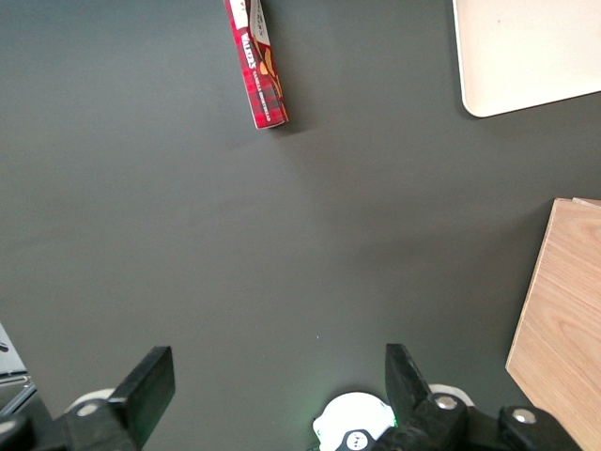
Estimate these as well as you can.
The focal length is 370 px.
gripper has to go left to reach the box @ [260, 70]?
Yes.
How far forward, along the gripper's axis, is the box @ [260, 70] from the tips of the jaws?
Around 37.1 cm.
